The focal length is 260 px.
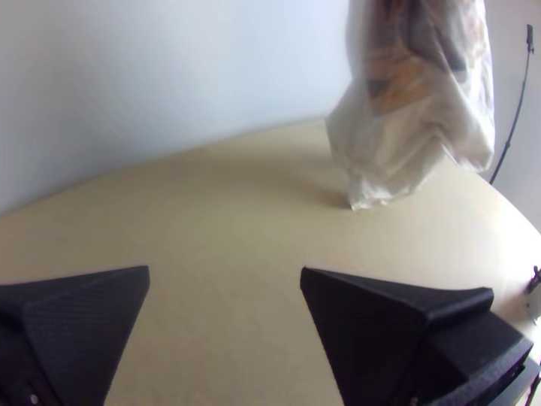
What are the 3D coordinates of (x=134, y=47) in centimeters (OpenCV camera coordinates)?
(-26.4, -32.6, 40.9)

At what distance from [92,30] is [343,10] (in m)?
0.699

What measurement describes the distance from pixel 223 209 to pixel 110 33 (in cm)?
42.5

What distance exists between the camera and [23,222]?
0.315m

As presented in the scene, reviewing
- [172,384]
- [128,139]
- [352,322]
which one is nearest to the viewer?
[352,322]

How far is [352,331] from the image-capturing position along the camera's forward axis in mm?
73

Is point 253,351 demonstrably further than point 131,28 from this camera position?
No

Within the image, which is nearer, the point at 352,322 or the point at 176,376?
the point at 352,322

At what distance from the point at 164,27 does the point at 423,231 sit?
0.619 meters

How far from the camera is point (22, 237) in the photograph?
0.949 ft

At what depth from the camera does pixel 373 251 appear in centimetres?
32.9

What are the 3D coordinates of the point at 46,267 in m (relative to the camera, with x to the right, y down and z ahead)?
(-0.315, 0.094, 0.259)

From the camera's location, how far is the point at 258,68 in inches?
23.82

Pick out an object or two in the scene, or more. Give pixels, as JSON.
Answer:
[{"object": "hanging shirt", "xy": [415, 113]}]

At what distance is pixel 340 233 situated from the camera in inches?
13.98

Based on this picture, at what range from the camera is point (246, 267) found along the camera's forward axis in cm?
30.4

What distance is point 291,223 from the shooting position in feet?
1.199

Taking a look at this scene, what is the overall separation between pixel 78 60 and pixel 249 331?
56.0 cm
